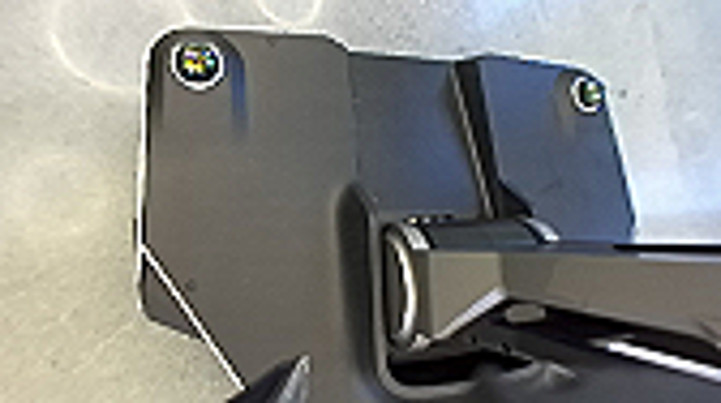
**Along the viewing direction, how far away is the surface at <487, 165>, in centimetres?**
Looks like 53.4 centimetres.

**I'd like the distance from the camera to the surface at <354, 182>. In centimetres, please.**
Roughly 44.0 centimetres from the viewpoint.

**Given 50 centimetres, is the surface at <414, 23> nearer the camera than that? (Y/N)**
N

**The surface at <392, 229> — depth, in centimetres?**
Looks like 38.4 centimetres.

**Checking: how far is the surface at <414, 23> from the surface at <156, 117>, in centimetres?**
roughly 63.0 centimetres

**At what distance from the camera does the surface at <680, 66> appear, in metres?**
1.083 metres, roughly.

